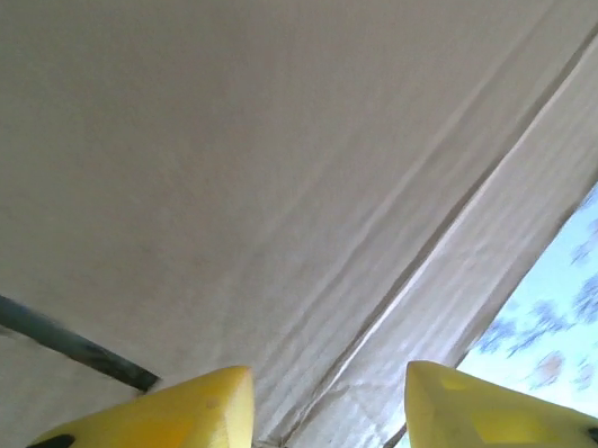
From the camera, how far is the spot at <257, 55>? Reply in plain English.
The spot at <257, 55> sits 12.9 centimeters from the camera.
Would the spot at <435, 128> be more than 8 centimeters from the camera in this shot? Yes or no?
yes
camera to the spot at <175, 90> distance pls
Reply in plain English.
In camera coordinates, the spot at <175, 90> has a depth of 12.4 centimeters.
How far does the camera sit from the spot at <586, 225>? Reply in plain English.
From the viewpoint of this photo, the spot at <586, 225> is 18.4 centimeters away.
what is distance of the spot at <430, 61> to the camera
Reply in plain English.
The estimated depth of the spot at <430, 61> from the camera is 14.6 centimeters.
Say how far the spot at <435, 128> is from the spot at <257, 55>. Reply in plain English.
The distance separating the spot at <435, 128> and the spot at <257, 55> is roughly 6.6 centimeters.
